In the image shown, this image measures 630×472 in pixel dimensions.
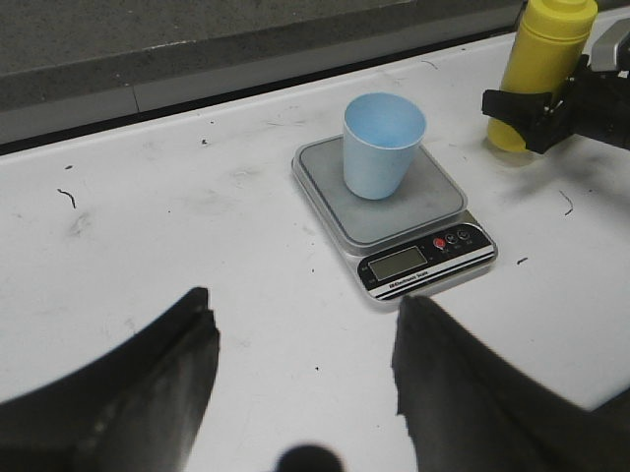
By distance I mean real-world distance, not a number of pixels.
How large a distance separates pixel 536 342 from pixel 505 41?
0.513 metres

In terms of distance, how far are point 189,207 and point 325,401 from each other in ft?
0.792

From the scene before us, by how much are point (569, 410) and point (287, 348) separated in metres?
0.361

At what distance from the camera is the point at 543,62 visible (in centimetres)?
46.1

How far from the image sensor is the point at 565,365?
1.393 feet

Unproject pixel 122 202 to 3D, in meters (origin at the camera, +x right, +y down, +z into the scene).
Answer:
(-0.201, -0.013, 0.506)

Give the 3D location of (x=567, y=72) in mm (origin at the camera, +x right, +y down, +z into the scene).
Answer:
(242, -137, 468)

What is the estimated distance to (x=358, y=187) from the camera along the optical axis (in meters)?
0.469

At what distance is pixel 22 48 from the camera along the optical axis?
0.499 meters

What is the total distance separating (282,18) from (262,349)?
383 millimetres

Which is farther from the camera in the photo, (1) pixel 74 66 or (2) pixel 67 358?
(1) pixel 74 66

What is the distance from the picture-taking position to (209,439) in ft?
1.205

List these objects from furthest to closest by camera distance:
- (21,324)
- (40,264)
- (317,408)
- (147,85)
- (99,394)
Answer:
(147,85)
(40,264)
(21,324)
(317,408)
(99,394)

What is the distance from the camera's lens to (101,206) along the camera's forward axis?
1.644 ft

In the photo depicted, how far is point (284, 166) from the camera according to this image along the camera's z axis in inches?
21.86

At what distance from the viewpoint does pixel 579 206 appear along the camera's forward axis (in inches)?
21.52

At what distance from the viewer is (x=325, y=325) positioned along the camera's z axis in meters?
0.432

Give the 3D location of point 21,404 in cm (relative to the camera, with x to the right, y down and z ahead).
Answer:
(-4.1, 2.7, 6.8)

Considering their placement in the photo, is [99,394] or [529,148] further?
[529,148]

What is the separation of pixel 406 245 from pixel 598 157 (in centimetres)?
31.0

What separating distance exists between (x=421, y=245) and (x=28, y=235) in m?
0.382

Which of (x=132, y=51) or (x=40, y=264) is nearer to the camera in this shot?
(x=40, y=264)

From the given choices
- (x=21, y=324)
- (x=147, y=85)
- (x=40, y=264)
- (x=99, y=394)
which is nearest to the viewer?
(x=99, y=394)
